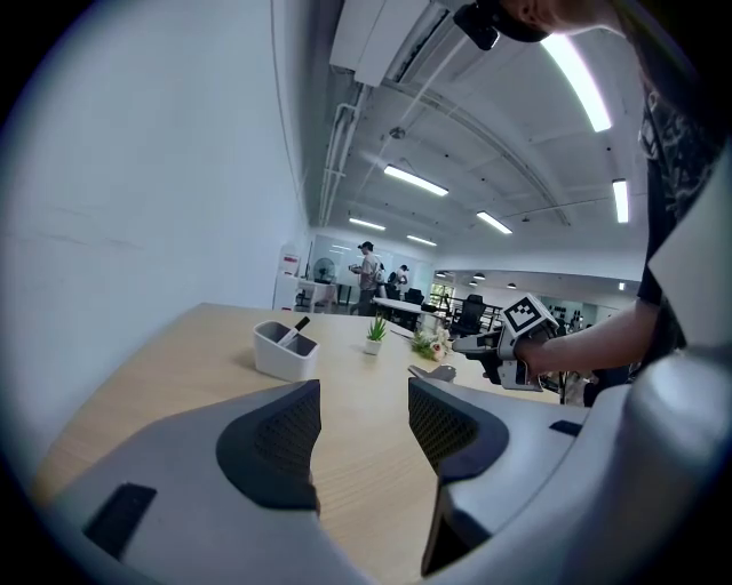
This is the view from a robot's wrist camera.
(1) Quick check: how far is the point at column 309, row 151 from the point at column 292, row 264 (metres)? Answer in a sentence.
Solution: Measured in 3D, the distance from the point at column 309, row 151 to the point at column 292, row 264 is 2.03 m.
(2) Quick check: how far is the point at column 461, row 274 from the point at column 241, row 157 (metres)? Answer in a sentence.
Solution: Measured in 3D, the distance from the point at column 461, row 274 to the point at column 241, row 157 is 5.74 m.
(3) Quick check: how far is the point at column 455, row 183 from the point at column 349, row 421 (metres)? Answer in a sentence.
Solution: Measured in 3D, the distance from the point at column 455, row 183 to the point at column 349, row 421 is 4.74 m.
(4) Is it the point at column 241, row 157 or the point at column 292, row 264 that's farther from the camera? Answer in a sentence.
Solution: Ranking the point at column 241, row 157 and the point at column 292, row 264 by depth, the farther comes out as the point at column 292, row 264.
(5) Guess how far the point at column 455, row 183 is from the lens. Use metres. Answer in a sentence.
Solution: The picture puts the point at column 455, row 183 at a depth of 3.38 m.
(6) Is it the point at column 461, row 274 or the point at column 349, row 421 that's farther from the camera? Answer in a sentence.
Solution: Seen from the camera, of the point at column 461, row 274 and the point at column 349, row 421 the further one is the point at column 461, row 274.
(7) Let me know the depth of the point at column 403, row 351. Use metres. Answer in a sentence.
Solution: The depth of the point at column 403, row 351 is 0.60 m.
